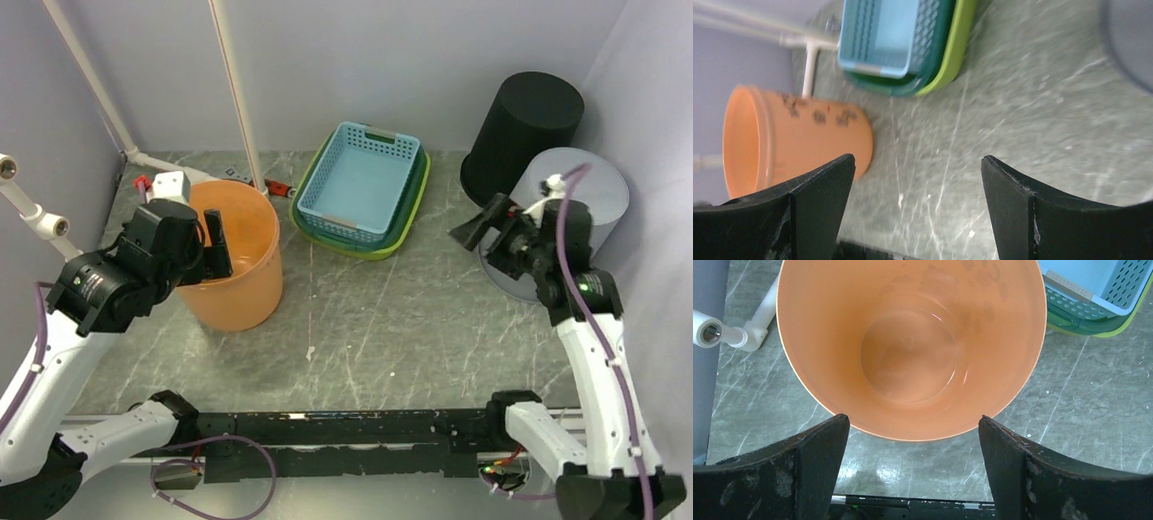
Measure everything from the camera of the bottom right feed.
The off-center distance of the bucket at (910, 352) from the gripper centerline is 0.02 m to the left.
Along the gripper's pointing direction, the bucket at (910, 352) lies ahead of the fingertips by 0.26 m.
